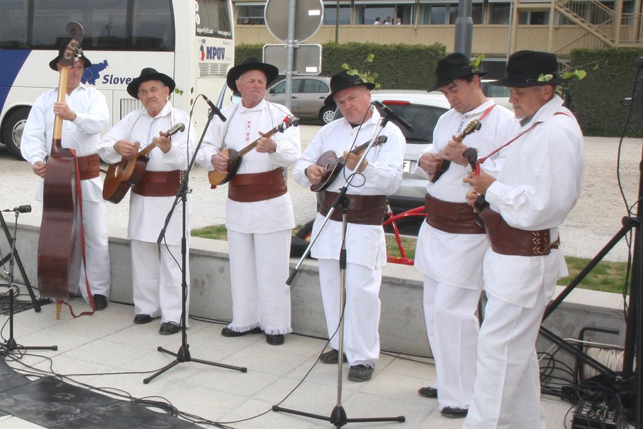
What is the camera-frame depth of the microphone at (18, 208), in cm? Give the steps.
Edge pixels: (2, 210), (31, 208)
Physical size across the line of sight ≈ 21.7 cm
Size in pixels = sqrt((31 - 2)^2 + (210 - 208)^2) = 29 px
Focal length ≈ 740 px
Depth = focal length * physical size / size in pixels = 740 * 21.7 / 29 = 553.7 cm
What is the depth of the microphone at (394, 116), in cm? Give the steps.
Edge pixels: (373, 101), (411, 132)
Physical size across the line of sight ≈ 26.0 cm
Size in pixels = sqrt((411 - 373)^2 + (132 - 101)^2) = 49 px
Depth = focal length * physical size / size in pixels = 740 * 26.0 / 49 = 392.7 cm
